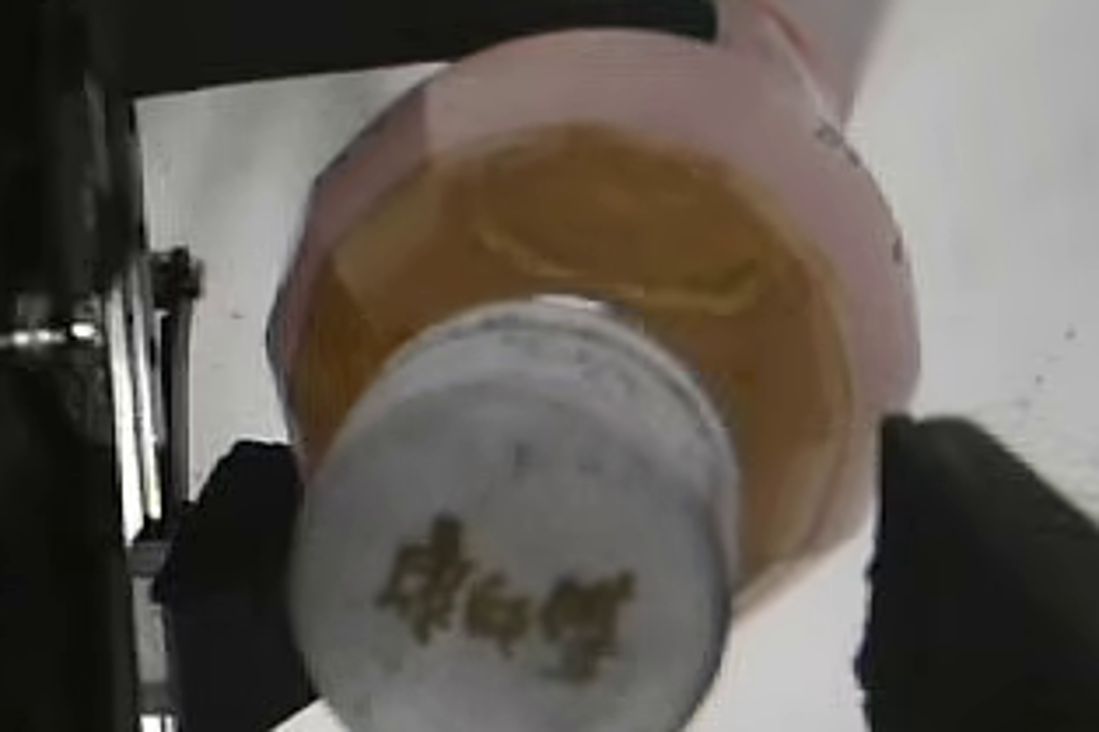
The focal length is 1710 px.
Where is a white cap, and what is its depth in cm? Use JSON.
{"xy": [519, 537], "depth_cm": 11.2}
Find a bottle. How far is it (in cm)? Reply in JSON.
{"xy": [596, 348], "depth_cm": 12.1}
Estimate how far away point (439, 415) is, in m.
0.115
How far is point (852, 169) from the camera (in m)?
0.169
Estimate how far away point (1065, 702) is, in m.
0.086
